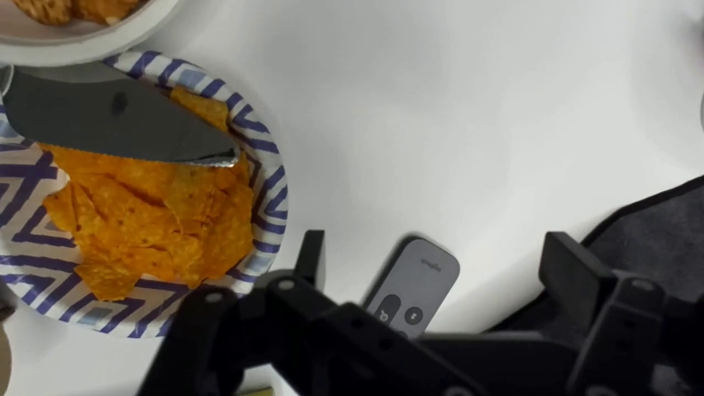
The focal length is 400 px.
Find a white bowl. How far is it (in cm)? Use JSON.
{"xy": [37, 44], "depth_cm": 17.2}
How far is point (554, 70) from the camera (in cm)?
28.1
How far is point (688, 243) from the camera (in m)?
0.305
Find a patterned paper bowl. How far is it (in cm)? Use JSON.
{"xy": [40, 254], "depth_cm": 21.3}
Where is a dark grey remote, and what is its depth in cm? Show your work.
Position in the image: (416, 279)
Edges: (384, 268), (440, 303)
Apparent size = sqrt((440 - 384)^2 + (303 - 268)^2) = 66 px
Actual size: about 4.7 cm
Distance = focal length * actual size / apparent size = 400 * 4.7 / 66 = 28.5 cm
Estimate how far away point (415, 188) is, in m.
0.274
